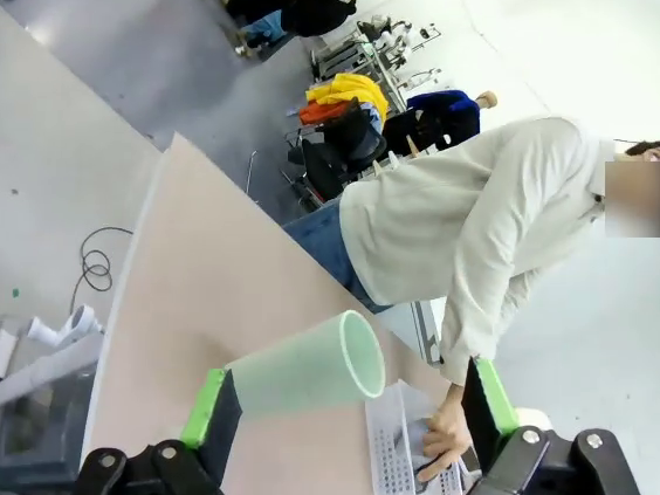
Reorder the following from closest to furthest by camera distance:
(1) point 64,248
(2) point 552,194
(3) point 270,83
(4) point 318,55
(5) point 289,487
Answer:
(5) point 289,487, (2) point 552,194, (1) point 64,248, (3) point 270,83, (4) point 318,55

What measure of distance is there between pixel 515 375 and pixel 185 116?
341.4 centimetres

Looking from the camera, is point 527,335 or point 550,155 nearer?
point 550,155

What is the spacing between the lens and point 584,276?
331.0 centimetres

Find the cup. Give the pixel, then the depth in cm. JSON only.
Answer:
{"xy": [301, 369], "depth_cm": 38.2}

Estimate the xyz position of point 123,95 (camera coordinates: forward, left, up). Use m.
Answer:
(1.770, 0.984, 0.733)

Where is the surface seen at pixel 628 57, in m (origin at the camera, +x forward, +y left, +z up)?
(3.521, -3.303, 2.121)

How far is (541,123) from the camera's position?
2.270 feet

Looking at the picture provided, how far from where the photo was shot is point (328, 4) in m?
2.899

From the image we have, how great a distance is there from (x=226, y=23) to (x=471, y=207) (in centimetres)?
327.1

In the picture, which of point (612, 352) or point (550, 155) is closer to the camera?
point (550, 155)

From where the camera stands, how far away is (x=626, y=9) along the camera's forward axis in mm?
3640

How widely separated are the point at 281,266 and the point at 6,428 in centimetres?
80.1

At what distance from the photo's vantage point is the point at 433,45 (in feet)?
18.085

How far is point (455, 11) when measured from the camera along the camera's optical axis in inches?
215.39

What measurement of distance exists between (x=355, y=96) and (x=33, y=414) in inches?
97.23

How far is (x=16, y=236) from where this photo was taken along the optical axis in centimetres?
105.7

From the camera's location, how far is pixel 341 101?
8.703 ft
